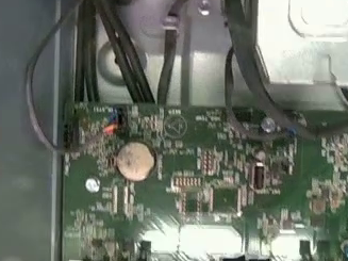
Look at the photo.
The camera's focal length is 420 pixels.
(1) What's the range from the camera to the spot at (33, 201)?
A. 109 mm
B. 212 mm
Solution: B
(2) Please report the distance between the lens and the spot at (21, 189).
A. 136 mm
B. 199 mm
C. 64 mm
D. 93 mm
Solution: B
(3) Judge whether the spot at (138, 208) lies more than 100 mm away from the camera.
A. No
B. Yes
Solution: B
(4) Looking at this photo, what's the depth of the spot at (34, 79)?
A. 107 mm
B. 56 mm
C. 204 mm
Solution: C
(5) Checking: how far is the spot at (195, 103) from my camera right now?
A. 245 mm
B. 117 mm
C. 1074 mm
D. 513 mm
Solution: A
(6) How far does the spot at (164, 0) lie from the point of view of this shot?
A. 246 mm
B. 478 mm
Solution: A
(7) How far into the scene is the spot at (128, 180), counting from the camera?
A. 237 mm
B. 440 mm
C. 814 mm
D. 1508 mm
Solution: A
